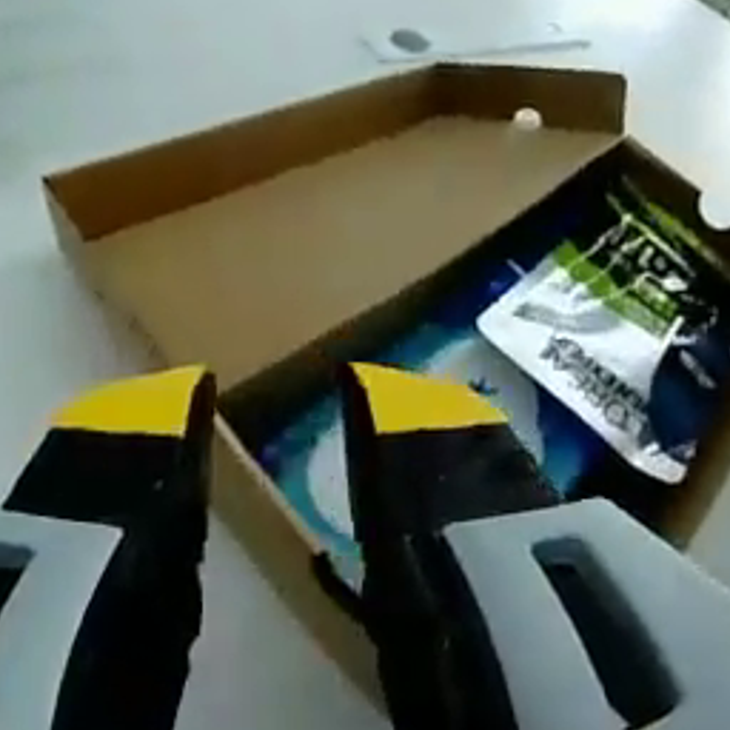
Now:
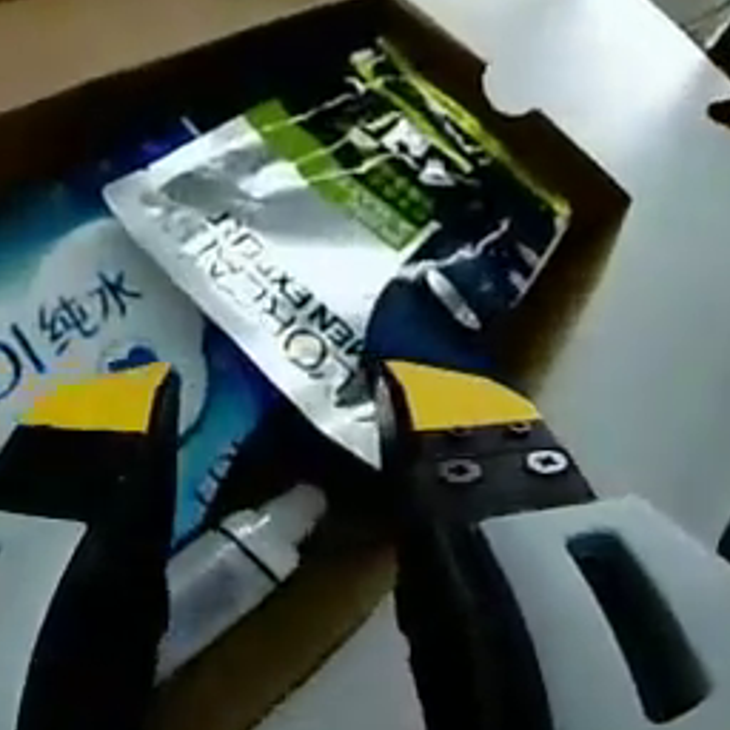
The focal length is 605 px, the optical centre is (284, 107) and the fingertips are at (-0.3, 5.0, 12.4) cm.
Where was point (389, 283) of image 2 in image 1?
[658, 363]
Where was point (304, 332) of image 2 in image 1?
[614, 402]
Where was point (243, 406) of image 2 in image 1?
[571, 455]
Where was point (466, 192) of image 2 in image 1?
[694, 292]
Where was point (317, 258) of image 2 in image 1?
[613, 350]
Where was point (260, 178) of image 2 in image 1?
[570, 300]
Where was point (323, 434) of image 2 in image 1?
[634, 467]
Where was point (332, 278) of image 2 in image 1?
[625, 363]
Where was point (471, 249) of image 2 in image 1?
[701, 332]
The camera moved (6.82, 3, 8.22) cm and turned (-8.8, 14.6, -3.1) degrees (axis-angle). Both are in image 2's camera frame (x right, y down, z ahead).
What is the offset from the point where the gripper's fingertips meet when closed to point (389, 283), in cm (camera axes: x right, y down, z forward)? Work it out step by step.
Same point in image 1: (658, 363)
Lens distortion: too large to triangulate
Estimated depth ~ 18.5 cm
Right of the camera ~ 3.4 cm
Down from the camera ~ 5.6 cm
Offset = (right, down, depth) - fingertips = (3.4, 5.6, 18.5) - (-0.3, 5.0, 12.4) = (3.7, 0.6, 6.1) cm
Is that point where the fingertips would close? no
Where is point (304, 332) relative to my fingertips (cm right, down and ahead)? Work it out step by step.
Same point in image 1: (614, 402)
Lens distortion: too large to triangulate
Estimated depth ~ 16.4 cm
Right of the camera ~ 0.6 cm
Down from the camera ~ 6.4 cm
Offset = (right, down, depth) - fingertips = (0.6, 6.4, 16.4) - (-0.3, 5.0, 12.4) = (0.9, 1.4, 4.0) cm
Is that point where the fingertips would close? no
